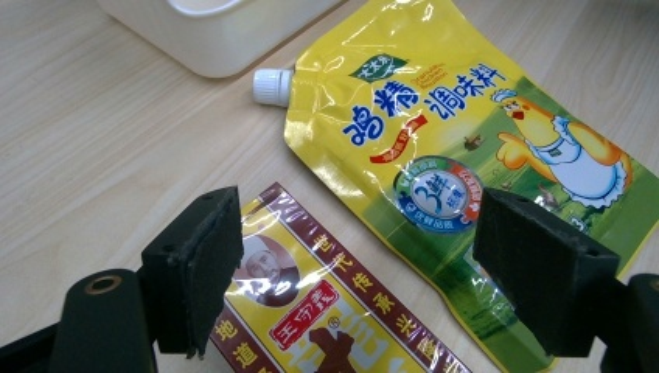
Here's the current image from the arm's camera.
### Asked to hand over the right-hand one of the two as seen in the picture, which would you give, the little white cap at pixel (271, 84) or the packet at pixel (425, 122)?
The packet

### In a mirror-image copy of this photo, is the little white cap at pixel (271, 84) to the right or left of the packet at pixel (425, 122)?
Right

